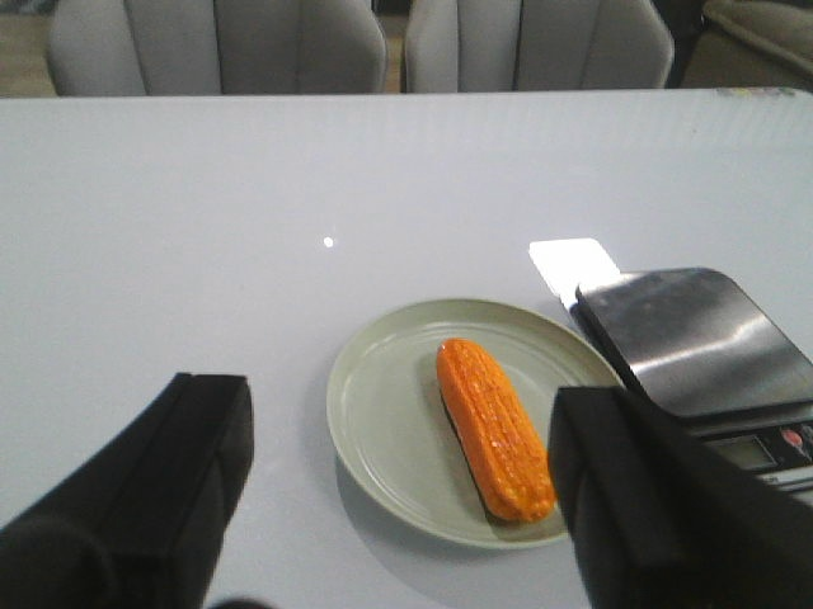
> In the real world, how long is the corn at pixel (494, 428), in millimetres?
126 mm
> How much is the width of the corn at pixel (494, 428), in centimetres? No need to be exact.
4 cm
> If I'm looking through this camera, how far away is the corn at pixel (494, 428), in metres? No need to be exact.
0.36 m
